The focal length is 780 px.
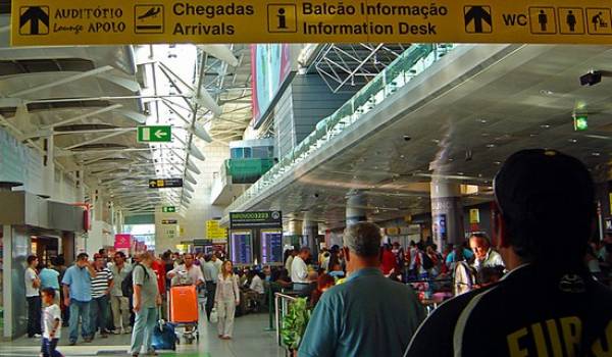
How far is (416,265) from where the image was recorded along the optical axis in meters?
19.7

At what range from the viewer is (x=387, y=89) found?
720 inches

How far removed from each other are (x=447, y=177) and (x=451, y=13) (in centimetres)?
2374

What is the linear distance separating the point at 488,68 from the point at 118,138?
2618cm

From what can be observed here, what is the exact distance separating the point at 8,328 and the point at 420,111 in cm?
991

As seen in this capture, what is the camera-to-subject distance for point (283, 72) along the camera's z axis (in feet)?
149

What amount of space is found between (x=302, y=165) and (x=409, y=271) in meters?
10.9

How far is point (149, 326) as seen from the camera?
1253 cm

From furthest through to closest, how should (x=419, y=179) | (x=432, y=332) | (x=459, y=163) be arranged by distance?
1. (x=419, y=179)
2. (x=459, y=163)
3. (x=432, y=332)

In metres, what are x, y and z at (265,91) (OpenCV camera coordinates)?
(-2.82, -6.10, 54.44)

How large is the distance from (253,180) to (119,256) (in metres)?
43.7

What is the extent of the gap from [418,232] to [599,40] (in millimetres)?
43527

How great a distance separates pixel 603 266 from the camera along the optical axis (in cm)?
1603

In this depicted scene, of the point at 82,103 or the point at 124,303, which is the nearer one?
the point at 124,303

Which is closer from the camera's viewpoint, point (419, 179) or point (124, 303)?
point (124, 303)

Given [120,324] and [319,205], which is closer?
[120,324]

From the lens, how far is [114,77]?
2283cm

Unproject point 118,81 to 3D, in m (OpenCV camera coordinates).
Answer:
(-5.55, -2.89, 23.05)

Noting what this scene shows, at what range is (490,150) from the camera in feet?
73.7

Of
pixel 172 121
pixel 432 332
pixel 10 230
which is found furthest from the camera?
pixel 172 121

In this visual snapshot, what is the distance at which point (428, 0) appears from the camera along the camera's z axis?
6.91m

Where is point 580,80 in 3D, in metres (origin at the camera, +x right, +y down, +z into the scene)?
(4.59, -1.64, 12.99)

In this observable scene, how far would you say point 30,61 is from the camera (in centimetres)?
2144
